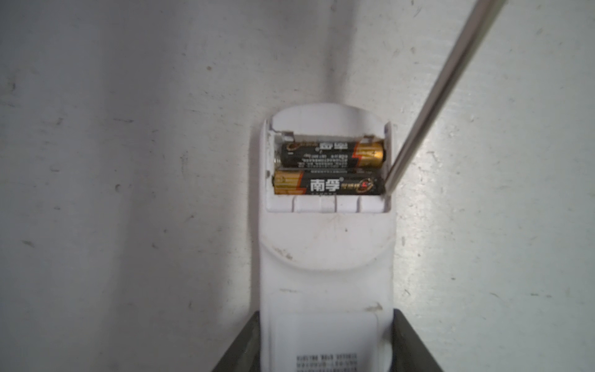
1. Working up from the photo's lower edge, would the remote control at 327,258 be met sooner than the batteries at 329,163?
yes
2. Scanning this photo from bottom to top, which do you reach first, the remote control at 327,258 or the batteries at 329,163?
the remote control
